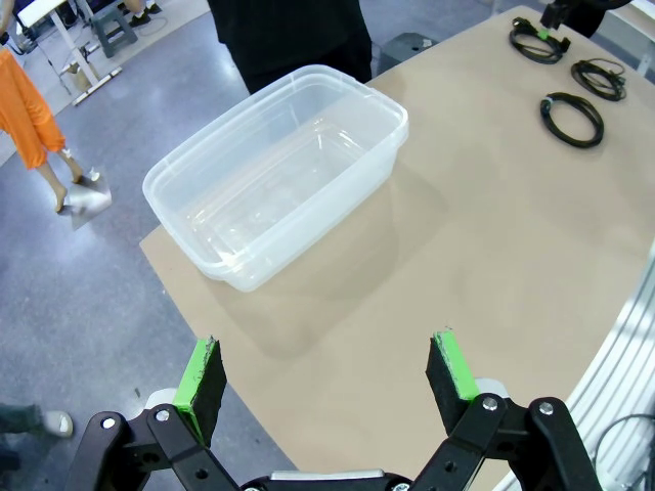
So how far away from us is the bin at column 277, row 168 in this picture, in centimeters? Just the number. 57
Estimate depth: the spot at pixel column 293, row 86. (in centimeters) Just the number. 53
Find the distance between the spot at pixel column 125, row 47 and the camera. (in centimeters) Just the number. 267
